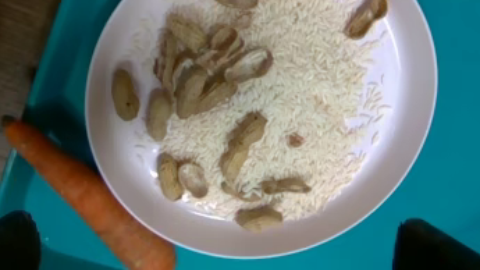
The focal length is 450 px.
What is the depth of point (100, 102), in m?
0.228
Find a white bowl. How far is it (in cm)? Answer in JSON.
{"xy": [209, 235], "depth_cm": 26.3}
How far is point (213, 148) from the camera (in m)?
0.249
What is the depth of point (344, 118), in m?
0.258
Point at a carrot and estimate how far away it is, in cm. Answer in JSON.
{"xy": [144, 251], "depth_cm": 24.5}
